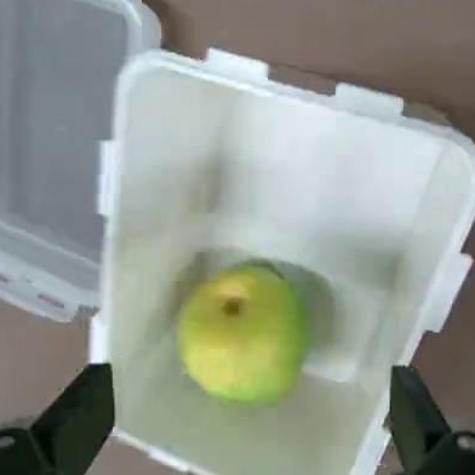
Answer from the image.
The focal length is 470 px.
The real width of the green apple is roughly 7.6 centimetres.
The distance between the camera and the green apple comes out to 26.9 centimetres.
